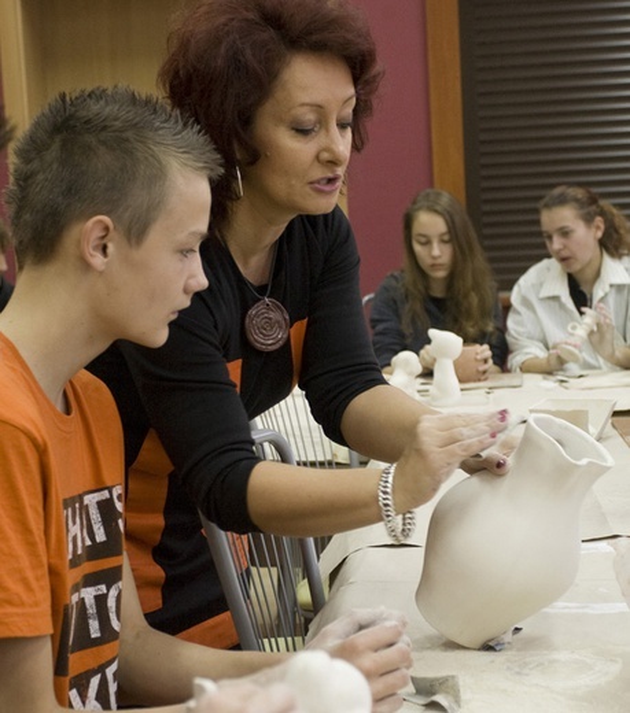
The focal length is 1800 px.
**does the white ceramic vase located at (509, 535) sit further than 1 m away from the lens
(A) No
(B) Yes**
B

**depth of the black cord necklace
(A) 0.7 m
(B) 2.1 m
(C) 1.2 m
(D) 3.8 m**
B

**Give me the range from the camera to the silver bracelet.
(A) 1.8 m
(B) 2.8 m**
A

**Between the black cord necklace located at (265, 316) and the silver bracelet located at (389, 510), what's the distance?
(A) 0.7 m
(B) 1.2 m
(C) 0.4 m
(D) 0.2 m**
C

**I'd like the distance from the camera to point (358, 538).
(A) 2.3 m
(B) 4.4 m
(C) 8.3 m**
A

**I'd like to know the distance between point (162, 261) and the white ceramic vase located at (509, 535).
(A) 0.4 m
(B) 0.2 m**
A

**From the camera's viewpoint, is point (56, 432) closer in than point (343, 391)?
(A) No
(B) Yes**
B

